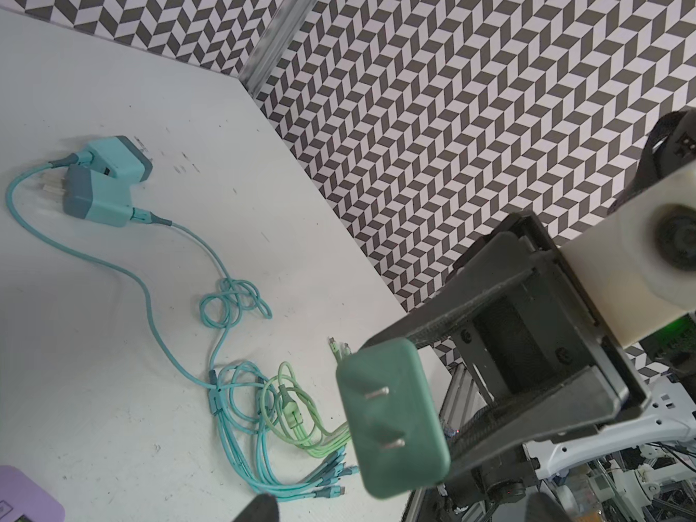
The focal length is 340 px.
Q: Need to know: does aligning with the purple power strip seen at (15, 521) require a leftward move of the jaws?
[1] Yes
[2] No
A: 1
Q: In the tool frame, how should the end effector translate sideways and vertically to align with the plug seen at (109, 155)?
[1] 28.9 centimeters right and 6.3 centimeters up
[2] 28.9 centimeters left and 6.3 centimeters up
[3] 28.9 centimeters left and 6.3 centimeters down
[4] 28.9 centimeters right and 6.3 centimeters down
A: 2
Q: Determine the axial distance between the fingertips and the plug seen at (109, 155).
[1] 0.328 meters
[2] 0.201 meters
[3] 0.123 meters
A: 1
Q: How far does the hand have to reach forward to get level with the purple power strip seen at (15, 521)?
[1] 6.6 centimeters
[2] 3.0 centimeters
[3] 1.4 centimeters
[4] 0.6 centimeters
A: 1
